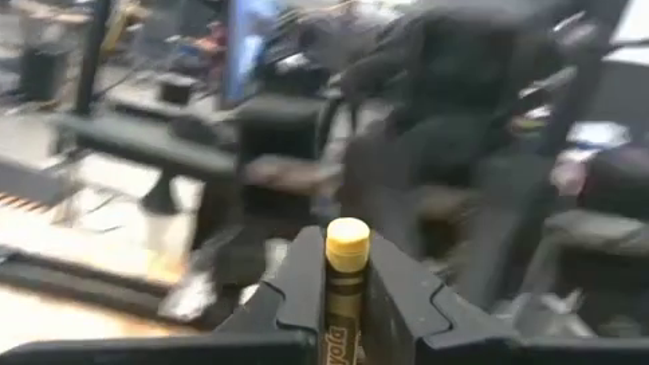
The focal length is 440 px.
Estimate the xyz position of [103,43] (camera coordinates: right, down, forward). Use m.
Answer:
(-0.486, -0.306, 0.920)

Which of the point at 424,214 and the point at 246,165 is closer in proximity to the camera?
the point at 424,214

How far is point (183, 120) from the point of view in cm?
104.5

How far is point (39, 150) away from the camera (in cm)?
307.9

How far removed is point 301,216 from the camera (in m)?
0.210

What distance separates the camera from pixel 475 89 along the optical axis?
182mm

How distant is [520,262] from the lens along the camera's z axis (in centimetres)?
16.3

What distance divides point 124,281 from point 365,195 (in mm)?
620

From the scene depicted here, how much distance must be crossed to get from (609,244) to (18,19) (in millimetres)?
5300

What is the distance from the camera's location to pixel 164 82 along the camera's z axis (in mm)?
1286

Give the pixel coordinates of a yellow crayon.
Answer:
(346, 279)

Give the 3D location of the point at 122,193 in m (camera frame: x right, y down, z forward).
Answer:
(-1.379, 0.078, 2.887)

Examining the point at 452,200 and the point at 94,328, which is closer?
the point at 452,200

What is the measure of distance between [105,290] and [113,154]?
37.3cm

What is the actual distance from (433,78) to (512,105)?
3.4cm

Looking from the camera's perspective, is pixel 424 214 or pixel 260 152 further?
pixel 260 152

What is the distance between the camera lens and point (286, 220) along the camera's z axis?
21.3 centimetres

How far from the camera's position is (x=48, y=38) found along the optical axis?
416.3 cm
